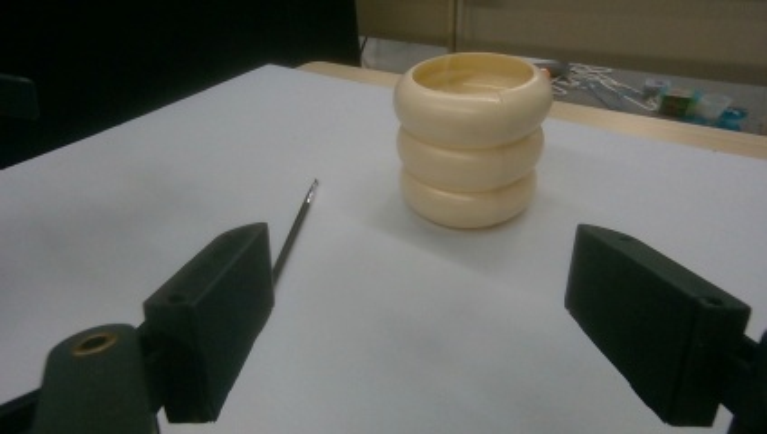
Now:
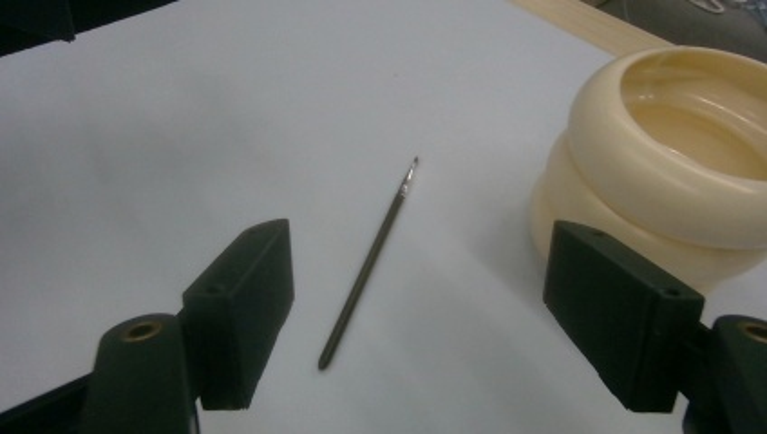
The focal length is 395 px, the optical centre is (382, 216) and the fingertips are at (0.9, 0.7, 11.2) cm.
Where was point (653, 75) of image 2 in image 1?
[446, 76]
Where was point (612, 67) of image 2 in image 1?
[407, 72]
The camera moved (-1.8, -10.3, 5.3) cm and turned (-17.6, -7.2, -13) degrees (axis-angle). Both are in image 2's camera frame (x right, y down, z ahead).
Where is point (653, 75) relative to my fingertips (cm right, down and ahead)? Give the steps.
In image 1: (446, 76)
Lens distortion: small
Corrected for the turn = (446, 76) rotated by (17.6, 7.2, 13) degrees = (567, -61)
Shift in y = -61 - 75 = -136 px
Pixels from centre = -61 - 216 = -277 px
Depth = (focal length * move down - pixels from centre * move ahead) / shift = (395 * (-10.3) - (-277) * 5.3) / (-136) = (-4068.5 - (-1468.1)) / (-136) = -2600.4 / (-136) = 19.1 cm
Right of the camera: about 13.3 cm
Down from the camera: about -6.9 cm
Offset = (right, down, depth) - fingertips = (13.3, -6.9, 19.1) - (0.9, 0.7, 11.2) = (12.4, -7.6, 7.9) cm
Would closing now pinch that exact spot? no
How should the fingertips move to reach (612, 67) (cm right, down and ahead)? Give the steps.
In image 1: (407, 72)
Lens distortion: small
Corrected for the turn = (407, 72) rotated by (17.6, 7.2, 13) degrees = (521, -75)
Shift in y = -75 - 67 = -142 px
Pixels from centre = -75 - 216 = -291 px
Depth = (focal length * move down - pixels from centre * move ahead) / shift = (395 * (-10.3) - (-291) * 5.3) / (-142) = (-4068.5 - (-1542.3)) / (-142) = -2526.2 / (-142) = 17.8 cm
Right of the camera: about 10.5 cm
Down from the camera: about -6.8 cm
Offset = (right, down, depth) - fingertips = (10.5, -6.8, 17.8) - (0.9, 0.7, 11.2) = (9.6, -7.5, 6.6) cm
Would closing now pinch that exact spot? no
